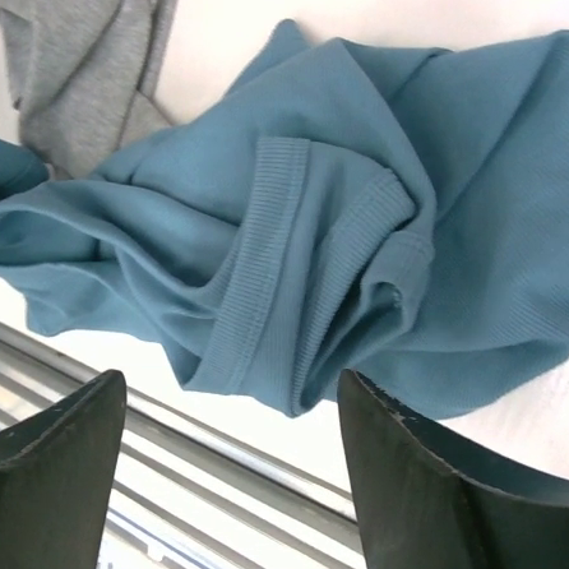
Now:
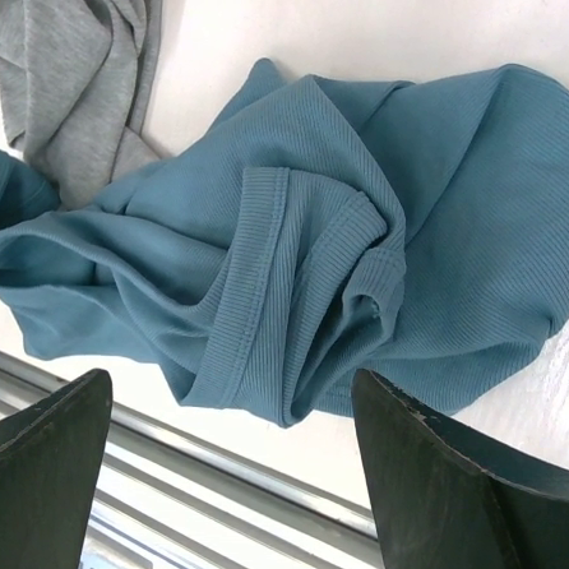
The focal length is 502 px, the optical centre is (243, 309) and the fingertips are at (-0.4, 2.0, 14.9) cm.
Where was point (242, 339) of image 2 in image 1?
[252, 325]
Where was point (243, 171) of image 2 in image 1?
[258, 141]
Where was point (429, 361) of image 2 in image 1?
[450, 355]
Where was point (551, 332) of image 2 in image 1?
out of view
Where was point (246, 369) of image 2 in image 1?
[255, 356]
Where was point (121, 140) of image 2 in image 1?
[131, 105]
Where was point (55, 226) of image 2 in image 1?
[52, 199]
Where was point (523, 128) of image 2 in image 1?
out of view
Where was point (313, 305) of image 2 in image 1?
[329, 291]
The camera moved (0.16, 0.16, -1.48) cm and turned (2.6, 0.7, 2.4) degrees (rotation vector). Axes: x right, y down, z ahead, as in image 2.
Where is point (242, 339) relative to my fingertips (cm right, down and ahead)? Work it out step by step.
In image 1: (252, 325)
Lens distortion: small
Without the rotation = (252, 325) rotated by (-2.6, -0.7, -2.4) degrees = (247, 348)
Disparity in y = 348 - 339 = 9 px, too small to triangulate
Estimated depth ~ 20.7 cm
Right of the camera = (x - centre x) * depth / focal length = (242 - 243) * 20.7 / 502 = 0.0 cm
Down from the camera = (y - centre y) * depth / focal length = (339 - 309) * 20.7 / 502 = 1.2 cm
Offset = (right, down, depth) - fingertips = (0.0, 1.2, 20.7) - (-0.4, 2.0, 14.9) = (0.4, -0.8, 5.8) cm
If I closed now, would that point be between the fingertips? no
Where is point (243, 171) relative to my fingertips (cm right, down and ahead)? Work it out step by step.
In image 1: (258, 141)
Lens distortion: small
Without the rotation = (258, 141) rotated by (-2.6, -0.7, -2.4) degrees = (245, 166)
Disparity in y = 166 - 171 = -5 px, too small to triangulate
Estimated depth ~ 22.6 cm
Right of the camera = (x - centre x) * depth / focal length = (243 - 243) * 22.6 / 502 = 0.0 cm
Down from the camera = (y - centre y) * depth / focal length = (171 - 309) * 22.6 / 502 = -6.2 cm
Offset = (right, down, depth) - fingertips = (0.0, -6.2, 22.6) - (-0.4, 2.0, 14.9) = (0.4, -8.2, 7.7) cm
If I closed now, would that point be between the fingertips? no
